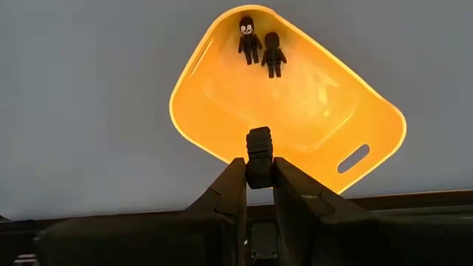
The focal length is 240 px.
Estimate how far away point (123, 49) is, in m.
0.21
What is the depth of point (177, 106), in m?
0.17
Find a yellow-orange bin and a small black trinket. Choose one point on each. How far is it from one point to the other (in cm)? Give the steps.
Yellow-orange bin: at (295, 97), depth ≈ 21.5 cm
Small black trinket: at (259, 151), depth ≈ 10.9 cm
Offset in the image plane ≈ 5.9 cm
Depth offset = 21.5 − 10.9 = 10.6 cm
Distance = √(offset in the image plane² + depth offset²) = √(5.9² + 10.6²) = 12.1 cm
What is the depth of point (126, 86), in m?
0.23
